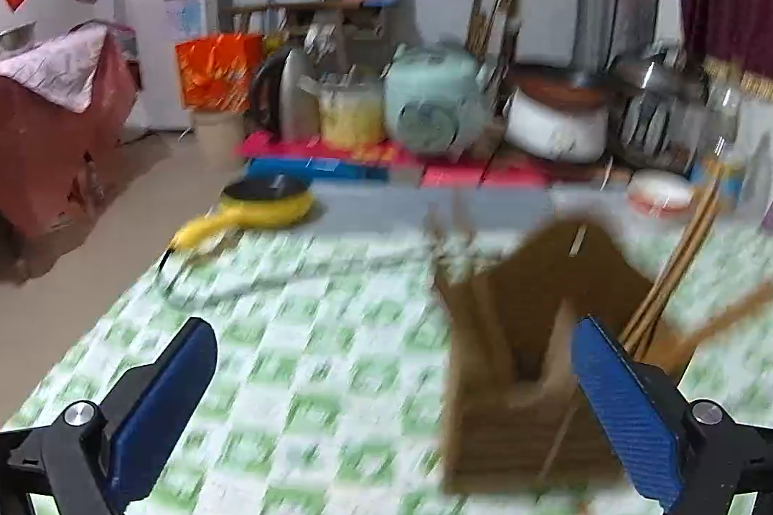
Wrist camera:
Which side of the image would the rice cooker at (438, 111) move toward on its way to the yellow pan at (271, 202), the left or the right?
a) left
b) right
a) left
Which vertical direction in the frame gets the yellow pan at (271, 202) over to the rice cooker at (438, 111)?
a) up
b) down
a) up
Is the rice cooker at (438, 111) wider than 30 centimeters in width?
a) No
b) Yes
a) No
